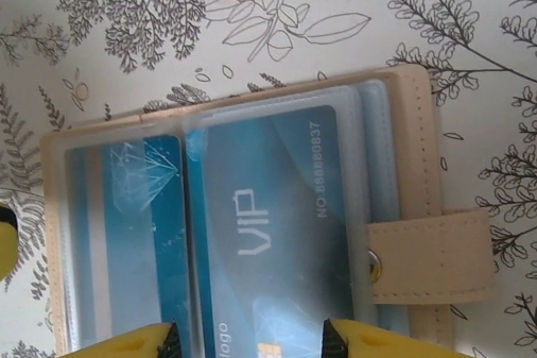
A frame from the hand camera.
Prompt: How far back from the lens is the flowered table cover at pixel (42, 29), in inches?
Response: It's roughly 7.4 in from the lens.

Prompt: Relative to where the hand is now, is the flowered table cover at pixel (42, 29) left or right?
Response: left

Prompt: How far must you still advance to be level with the strap at pixel (436, 259), in inches?
Response: 0.8 in along the approach axis.

Prompt: L/R offset to the strap at pixel (436, 259) from the tips, in inches?
Response: It's 1.9 in right.

